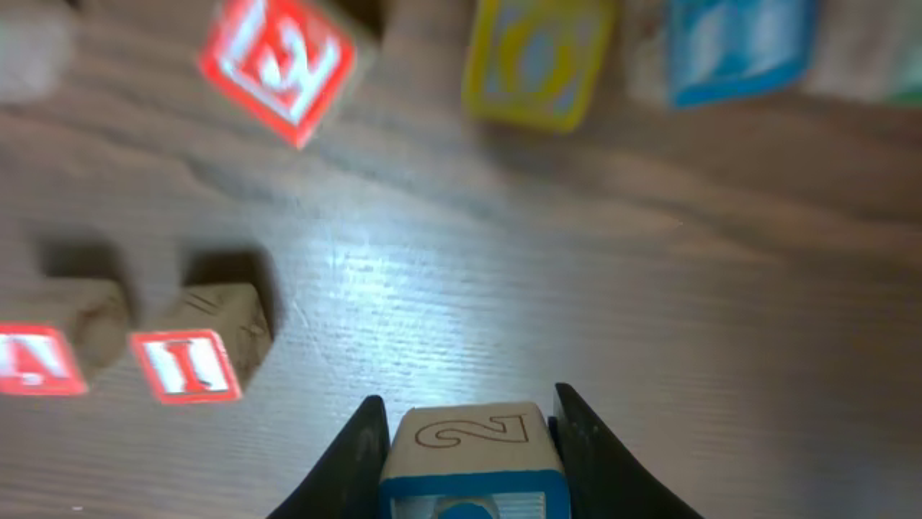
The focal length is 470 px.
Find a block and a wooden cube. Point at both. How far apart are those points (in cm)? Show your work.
Block: pixel (471, 467), depth: about 6.4 cm
Wooden cube: pixel (65, 322), depth: about 15.0 cm
Difference in the image plane: about 12.9 cm
Depth difference = 15.0 - 6.4 = 8.6 cm
Total distance = sqrt(difference in the image plane^2 + depth difference^2) = sqrt(12.9^2 + 8.6^2) = 15.5 cm
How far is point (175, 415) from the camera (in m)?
0.20
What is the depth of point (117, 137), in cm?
15.0
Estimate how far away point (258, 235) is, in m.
0.17
